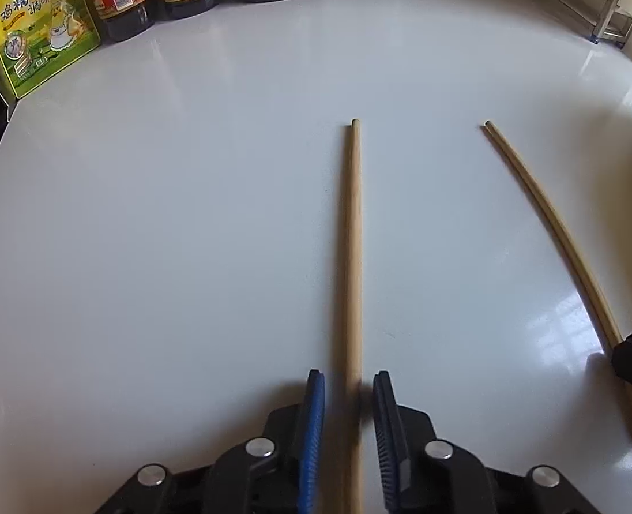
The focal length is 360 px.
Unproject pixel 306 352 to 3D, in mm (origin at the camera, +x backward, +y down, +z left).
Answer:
(-133, 37, 4)

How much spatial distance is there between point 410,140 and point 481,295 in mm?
93

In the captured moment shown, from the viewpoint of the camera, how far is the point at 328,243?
15.5 centimetres

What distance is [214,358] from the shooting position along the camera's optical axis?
13.5 cm

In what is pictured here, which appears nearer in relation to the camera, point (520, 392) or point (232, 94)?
point (520, 392)

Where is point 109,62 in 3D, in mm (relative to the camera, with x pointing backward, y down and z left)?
(-269, -198, 208)

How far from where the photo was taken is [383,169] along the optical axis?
17.3 cm

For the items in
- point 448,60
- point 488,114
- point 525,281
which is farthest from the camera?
point 448,60

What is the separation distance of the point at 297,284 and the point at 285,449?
0.078 meters

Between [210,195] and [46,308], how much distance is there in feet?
0.370

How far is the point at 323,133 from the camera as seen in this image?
187mm

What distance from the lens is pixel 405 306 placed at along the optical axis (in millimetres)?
139

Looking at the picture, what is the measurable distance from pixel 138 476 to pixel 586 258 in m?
0.205

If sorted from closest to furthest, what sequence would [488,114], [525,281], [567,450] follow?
1. [567,450]
2. [525,281]
3. [488,114]

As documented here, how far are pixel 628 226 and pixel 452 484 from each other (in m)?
0.198

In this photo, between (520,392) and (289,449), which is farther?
(520,392)

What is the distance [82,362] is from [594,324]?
24.6cm

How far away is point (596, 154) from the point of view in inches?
6.99

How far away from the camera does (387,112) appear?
19.3 cm

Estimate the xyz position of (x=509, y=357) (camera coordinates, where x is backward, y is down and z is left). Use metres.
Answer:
(-0.125, 0.041, -0.080)

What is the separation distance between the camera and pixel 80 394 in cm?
13.0

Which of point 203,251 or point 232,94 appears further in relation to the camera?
point 232,94

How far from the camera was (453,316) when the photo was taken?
0.136m
